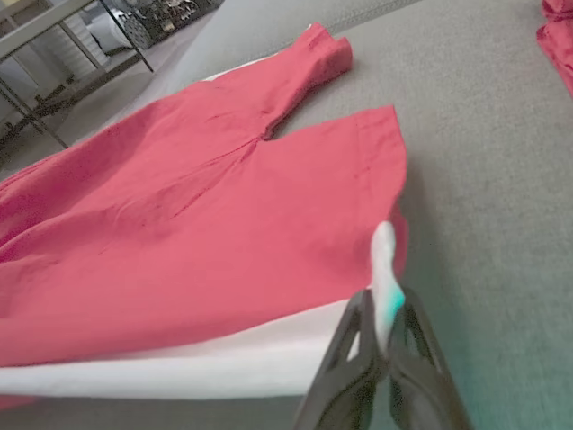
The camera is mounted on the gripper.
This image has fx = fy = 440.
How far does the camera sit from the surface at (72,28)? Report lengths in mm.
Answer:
around 3300 millimeters
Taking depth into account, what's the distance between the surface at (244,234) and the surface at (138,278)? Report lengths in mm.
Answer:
around 58 millimeters
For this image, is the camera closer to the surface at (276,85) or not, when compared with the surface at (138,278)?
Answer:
no
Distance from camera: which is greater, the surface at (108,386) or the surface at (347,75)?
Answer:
the surface at (347,75)
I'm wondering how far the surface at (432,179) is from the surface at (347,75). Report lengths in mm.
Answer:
around 142 millimeters
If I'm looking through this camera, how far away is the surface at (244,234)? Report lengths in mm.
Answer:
around 214 millimeters
